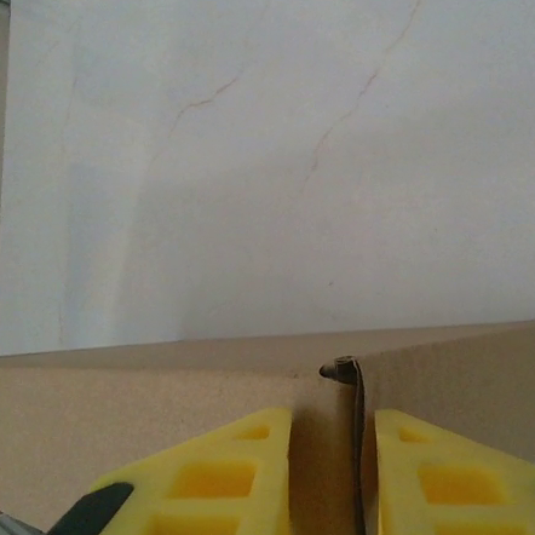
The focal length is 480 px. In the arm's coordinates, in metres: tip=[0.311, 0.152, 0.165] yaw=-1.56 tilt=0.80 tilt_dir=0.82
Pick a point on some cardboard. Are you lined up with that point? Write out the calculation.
Cardboard: at (40, 423)
Going straight down, the gripper lands at: (337, 432)
Gap right in the picture ≈ -0.127 m
Gap up in the picture ≈ -0.021 m
Picture right, in the arm's axes = (cos(yaw), sin(yaw)) = (cos(-1.56), sin(-1.56)) = (0.011, -1.000)
Picture up, in the arm's axes = (-sin(yaw), cos(yaw)) = (1.000, 0.011)
Move = gap right · picture right + gap up · picture up = -0.127 · (0.011, -1.000) + (-0.021) · (1.000, 0.011) = (-0.022, 0.127) m
Goal = tip + move = (0.311, 0.152) + (-0.022, 0.127) = (0.289, 0.279) m
Length of the move = √((-0.022)² + 0.127²) = 0.129 m
Lined up (within 0.02 m)? 0.129 ≥ 0.02, so no
